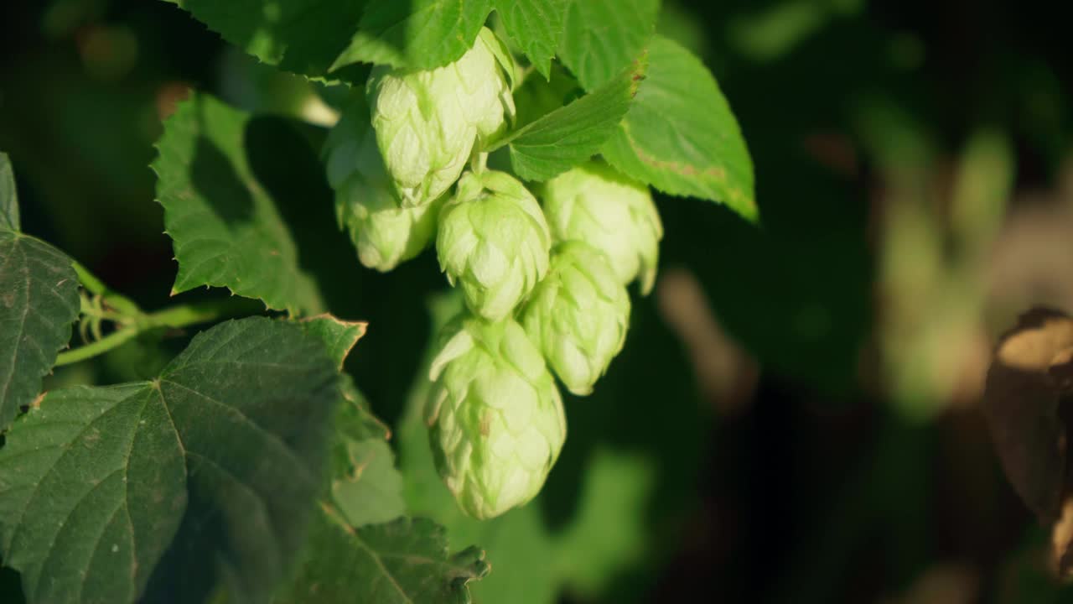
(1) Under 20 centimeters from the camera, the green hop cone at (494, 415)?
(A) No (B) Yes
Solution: (A) No
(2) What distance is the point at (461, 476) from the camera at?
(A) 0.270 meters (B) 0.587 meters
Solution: (A) 0.270 meters
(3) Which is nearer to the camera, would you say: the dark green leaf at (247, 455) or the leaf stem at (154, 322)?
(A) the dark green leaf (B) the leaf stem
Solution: (A) the dark green leaf
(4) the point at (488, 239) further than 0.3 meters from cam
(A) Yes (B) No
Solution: (B) No
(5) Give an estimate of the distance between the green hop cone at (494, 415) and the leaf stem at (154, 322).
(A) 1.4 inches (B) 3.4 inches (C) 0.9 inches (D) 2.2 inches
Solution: (B) 3.4 inches
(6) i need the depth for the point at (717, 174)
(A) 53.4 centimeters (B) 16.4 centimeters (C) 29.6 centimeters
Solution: (C) 29.6 centimeters
